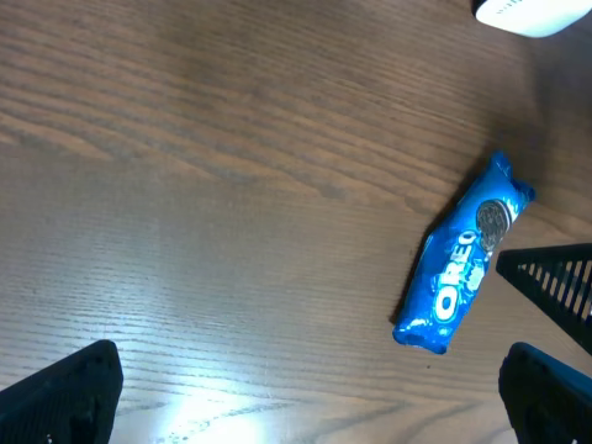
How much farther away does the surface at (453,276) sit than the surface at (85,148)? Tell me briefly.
by 4.9 cm
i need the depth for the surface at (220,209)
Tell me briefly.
Maybe 31.8 cm.
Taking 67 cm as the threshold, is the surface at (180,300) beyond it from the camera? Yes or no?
no
